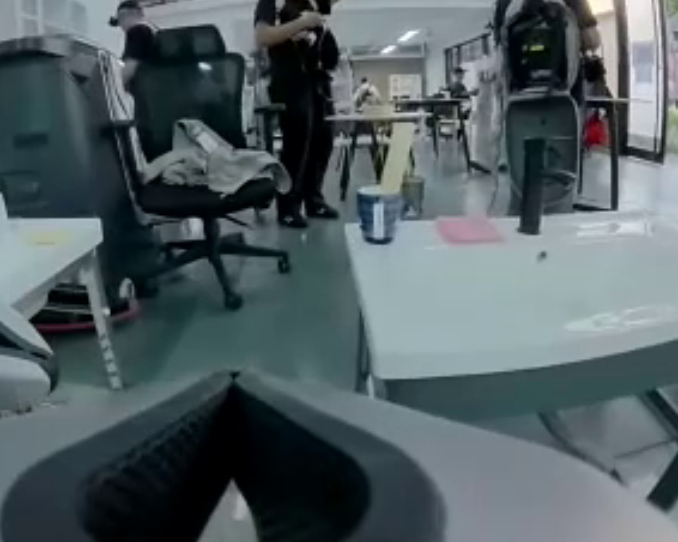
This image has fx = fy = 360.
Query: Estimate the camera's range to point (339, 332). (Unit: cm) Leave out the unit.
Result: 126.7
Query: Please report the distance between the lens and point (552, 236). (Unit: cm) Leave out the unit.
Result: 68.3
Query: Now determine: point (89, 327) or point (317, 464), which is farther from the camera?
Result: point (89, 327)
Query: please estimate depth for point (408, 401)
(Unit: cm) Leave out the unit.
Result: 40.5
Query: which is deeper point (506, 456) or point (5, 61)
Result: point (5, 61)
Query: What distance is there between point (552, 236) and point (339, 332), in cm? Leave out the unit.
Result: 75.9
